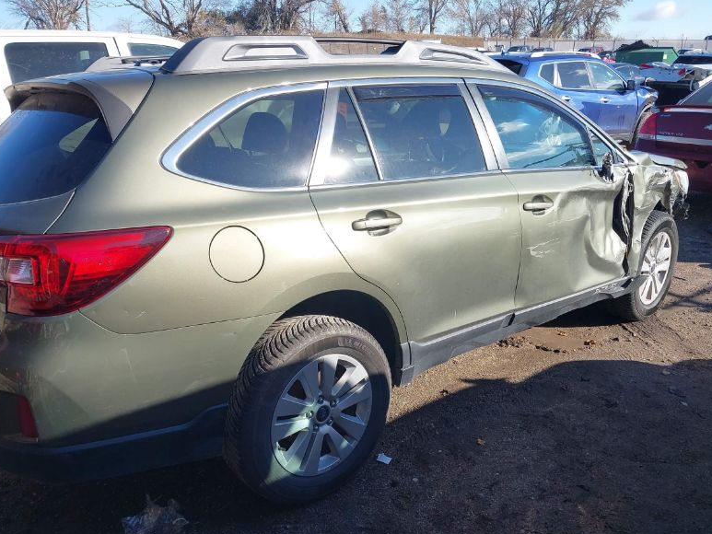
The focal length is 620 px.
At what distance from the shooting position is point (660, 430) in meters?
3.41

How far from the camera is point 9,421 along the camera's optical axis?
7.23 feet

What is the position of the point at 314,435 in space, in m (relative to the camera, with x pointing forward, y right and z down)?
(2.73, -0.18, 0.74)

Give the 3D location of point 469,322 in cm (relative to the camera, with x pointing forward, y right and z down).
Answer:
(334, 61, 30)

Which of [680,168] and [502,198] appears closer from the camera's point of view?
[502,198]

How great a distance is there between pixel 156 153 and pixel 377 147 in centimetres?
108

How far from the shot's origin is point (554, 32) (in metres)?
71.7

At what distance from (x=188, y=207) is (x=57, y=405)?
83 cm

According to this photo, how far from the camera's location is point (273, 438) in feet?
8.39

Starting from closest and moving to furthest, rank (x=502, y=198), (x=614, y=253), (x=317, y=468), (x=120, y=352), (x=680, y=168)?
1. (x=120, y=352)
2. (x=317, y=468)
3. (x=502, y=198)
4. (x=614, y=253)
5. (x=680, y=168)

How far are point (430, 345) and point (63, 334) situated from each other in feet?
5.71

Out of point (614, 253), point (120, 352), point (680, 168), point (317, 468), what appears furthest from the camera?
point (680, 168)

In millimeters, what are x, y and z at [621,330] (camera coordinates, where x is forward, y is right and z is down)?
(4772, 2044, 493)

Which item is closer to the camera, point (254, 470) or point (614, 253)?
point (254, 470)

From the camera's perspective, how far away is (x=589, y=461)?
123 inches

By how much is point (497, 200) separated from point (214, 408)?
182 centimetres

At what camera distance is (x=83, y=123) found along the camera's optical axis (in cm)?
249

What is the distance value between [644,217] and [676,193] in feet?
2.22

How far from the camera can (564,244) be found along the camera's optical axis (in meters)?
3.74

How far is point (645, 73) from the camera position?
2284cm

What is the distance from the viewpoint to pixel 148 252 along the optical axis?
221cm

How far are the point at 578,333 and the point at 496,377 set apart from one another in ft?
3.59

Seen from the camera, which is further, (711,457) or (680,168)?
(680,168)
